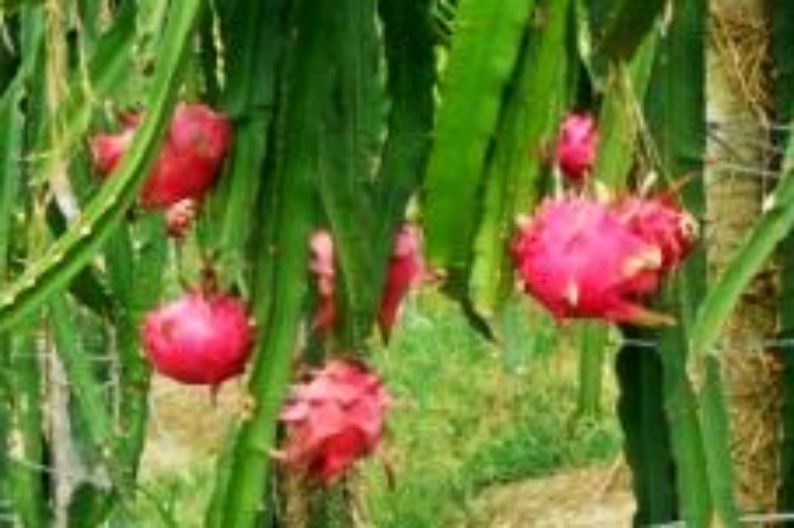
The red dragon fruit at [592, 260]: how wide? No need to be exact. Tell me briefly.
Probably around 0.1 m.
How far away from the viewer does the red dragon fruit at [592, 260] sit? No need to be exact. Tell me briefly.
2.9 m, roughly.
